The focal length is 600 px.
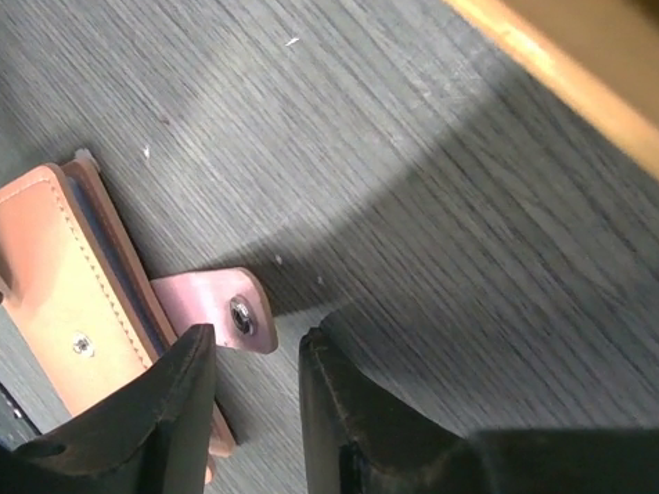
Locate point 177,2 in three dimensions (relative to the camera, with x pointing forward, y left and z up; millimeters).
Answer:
(124, 32, 51)

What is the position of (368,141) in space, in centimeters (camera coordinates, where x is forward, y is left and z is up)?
(11.6, -0.7, 2.0)

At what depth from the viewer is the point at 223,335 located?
159 millimetres

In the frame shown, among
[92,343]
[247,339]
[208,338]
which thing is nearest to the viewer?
[208,338]

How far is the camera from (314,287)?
0.14 meters

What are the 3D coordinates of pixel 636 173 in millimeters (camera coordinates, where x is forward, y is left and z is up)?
(95, -45, 11)

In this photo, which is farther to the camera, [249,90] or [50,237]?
[50,237]

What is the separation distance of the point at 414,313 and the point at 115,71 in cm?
9.2

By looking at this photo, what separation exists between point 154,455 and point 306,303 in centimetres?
7.8

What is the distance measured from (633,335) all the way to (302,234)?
67mm

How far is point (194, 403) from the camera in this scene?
0.327ft

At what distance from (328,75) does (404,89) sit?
0.61 inches

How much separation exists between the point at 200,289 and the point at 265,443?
0.06m

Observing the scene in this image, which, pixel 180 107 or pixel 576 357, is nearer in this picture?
pixel 576 357

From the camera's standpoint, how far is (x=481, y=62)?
0.324 ft

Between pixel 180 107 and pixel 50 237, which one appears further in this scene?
pixel 50 237

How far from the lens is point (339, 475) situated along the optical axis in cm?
6.9

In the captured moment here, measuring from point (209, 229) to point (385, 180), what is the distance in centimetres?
5.4

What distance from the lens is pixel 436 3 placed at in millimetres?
98

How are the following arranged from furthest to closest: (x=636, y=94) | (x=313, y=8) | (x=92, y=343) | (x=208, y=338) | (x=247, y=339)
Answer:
(x=92, y=343) > (x=247, y=339) > (x=208, y=338) > (x=313, y=8) > (x=636, y=94)

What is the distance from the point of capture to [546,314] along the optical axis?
0.11 metres

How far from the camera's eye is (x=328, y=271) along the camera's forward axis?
0.14m

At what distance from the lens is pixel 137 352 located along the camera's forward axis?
0.17 meters
